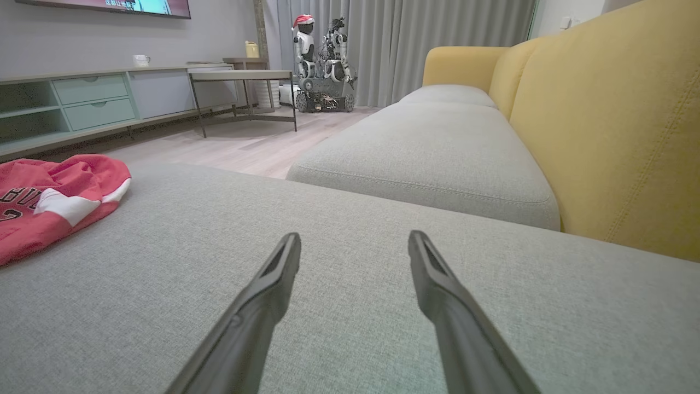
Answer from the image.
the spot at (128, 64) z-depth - 76 inches
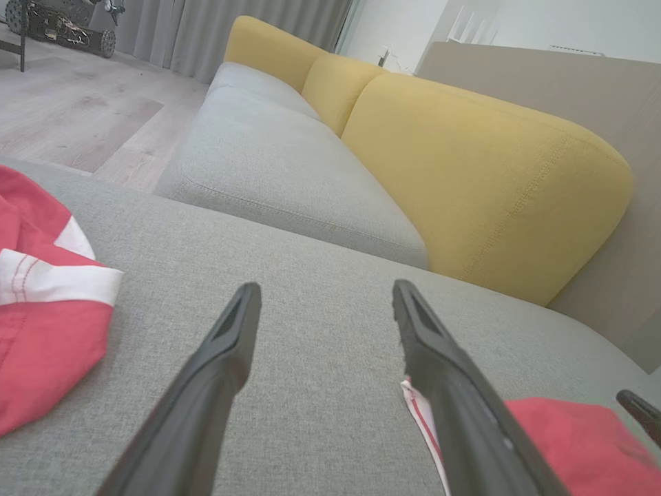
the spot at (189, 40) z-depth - 121 inches
